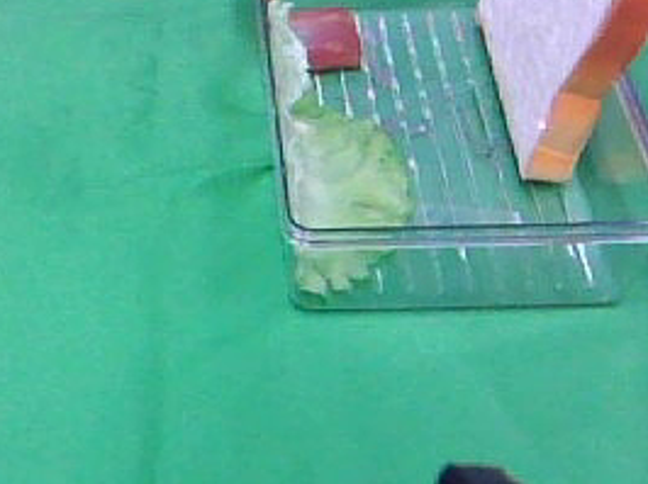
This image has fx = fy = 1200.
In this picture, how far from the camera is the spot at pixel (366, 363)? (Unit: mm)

435

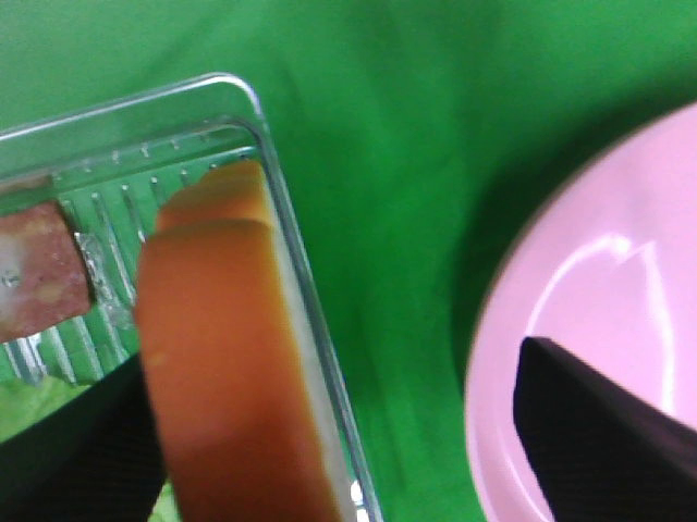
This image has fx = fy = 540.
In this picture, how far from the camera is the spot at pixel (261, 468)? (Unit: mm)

71

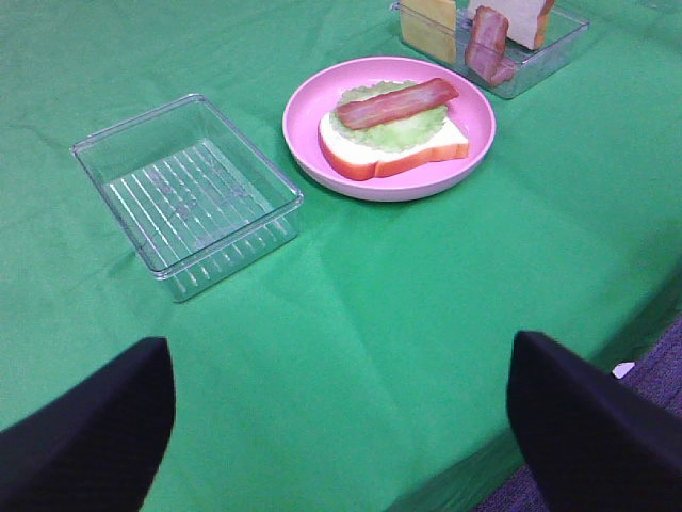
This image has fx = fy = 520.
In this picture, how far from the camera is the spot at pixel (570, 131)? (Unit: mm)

551

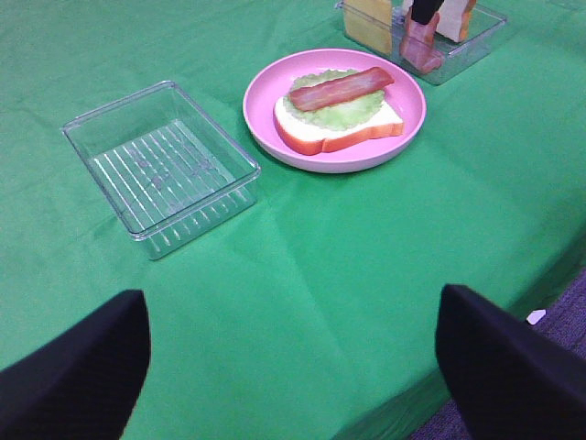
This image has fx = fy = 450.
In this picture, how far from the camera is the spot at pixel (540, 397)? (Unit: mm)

76

